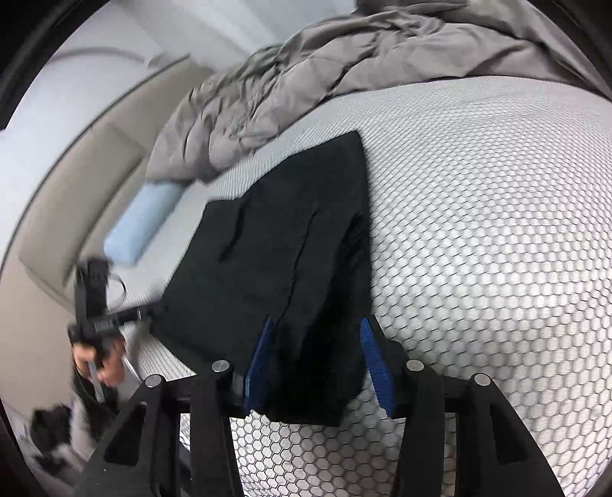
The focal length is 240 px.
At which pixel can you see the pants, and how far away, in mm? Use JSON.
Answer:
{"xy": [275, 260], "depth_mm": 181}

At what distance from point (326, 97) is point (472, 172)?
410 millimetres

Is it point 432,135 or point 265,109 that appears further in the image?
point 265,109

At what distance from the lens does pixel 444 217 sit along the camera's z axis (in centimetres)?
13.4

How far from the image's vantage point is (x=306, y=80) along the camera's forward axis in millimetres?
383

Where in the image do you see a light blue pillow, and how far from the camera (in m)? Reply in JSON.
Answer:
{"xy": [141, 221], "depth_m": 0.612}

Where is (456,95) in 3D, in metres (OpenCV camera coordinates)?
(0.176, -0.204, 0.196)

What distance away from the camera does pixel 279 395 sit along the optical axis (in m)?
0.112

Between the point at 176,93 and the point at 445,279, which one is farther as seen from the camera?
the point at 176,93

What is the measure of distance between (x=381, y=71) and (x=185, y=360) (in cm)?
47.8

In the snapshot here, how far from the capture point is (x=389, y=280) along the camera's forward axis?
136mm

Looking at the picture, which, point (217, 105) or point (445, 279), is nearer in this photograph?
point (445, 279)

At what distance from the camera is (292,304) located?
0.146 metres

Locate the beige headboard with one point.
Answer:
[77, 183]

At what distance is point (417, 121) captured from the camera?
0.668ft

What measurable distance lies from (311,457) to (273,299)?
0.107m

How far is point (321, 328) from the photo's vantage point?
0.130 meters

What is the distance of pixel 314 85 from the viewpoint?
0.384m

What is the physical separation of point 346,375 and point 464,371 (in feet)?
0.200

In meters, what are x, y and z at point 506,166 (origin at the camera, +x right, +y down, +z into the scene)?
(0.143, -0.070, 0.120)
